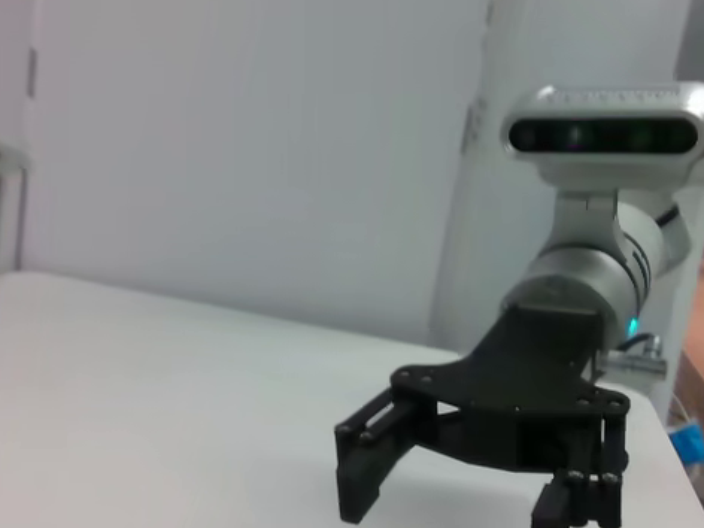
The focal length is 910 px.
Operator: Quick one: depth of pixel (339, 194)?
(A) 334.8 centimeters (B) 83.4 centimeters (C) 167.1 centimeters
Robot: B
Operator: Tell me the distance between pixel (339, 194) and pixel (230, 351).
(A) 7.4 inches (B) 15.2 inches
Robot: A
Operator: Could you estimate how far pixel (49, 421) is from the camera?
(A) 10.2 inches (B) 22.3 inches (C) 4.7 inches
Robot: B
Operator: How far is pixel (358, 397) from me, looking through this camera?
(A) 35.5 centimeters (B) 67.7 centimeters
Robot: B
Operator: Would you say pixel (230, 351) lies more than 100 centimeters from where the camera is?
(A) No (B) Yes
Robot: A
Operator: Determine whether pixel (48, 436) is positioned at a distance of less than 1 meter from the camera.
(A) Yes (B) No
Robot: A
